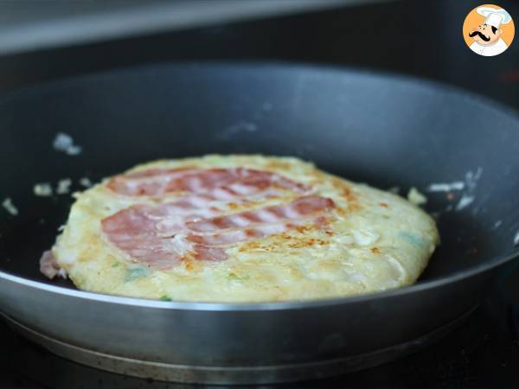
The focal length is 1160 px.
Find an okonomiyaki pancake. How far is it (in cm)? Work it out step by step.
Position in the image: (240, 234)
Endpoints: (63, 231), (437, 234)
Size in pixels = √((437 − 63)² + (234 − 231)²) = 374 px
Actual size ≈ 16.2 cm
Distance = focal length × actual size ÷ size in pixels = 1160 × 16.2 ÷ 374 = 50.2 cm
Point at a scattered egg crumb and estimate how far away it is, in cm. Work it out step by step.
Position in the image: (446, 187)
Endpoints: (427, 188), (464, 185)
Size in pixels = √((464 − 427)² + (188 − 185)²) = 37 px
Actual size ≈ 1.9 cm
Distance = focal length × actual size ÷ size in pixels = 1160 × 1.9 ÷ 37 = 59.6 cm
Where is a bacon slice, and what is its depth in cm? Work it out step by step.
Position in the image: (201, 227)
Endpoints: (108, 238), (333, 205)
Size in pixels = √((333 − 108)² + (238 − 205)²) = 227 px
Actual size ≈ 9.9 cm
Distance = focal length × actual size ÷ size in pixels = 1160 × 9.9 ÷ 227 = 50.6 cm
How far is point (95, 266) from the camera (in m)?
0.487
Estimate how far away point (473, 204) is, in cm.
55.8
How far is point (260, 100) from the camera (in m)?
0.633
